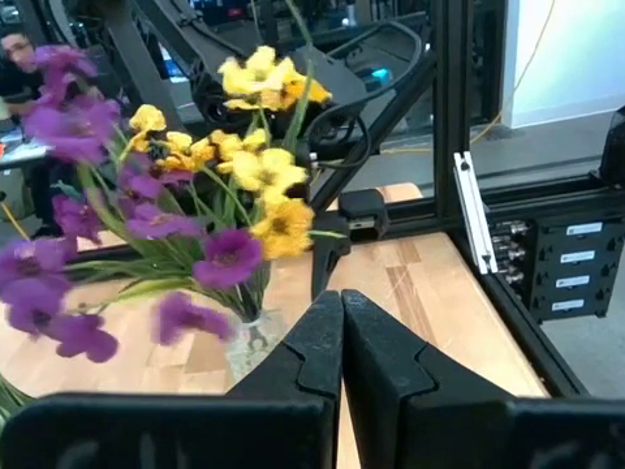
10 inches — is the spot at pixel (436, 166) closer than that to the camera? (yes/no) No.
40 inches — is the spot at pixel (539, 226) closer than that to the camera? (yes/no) Yes.
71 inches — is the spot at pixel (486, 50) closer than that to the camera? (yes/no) No.
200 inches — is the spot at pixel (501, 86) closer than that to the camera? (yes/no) Yes.
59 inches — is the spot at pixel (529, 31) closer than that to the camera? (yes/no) No.
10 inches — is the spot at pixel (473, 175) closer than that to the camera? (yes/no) No.
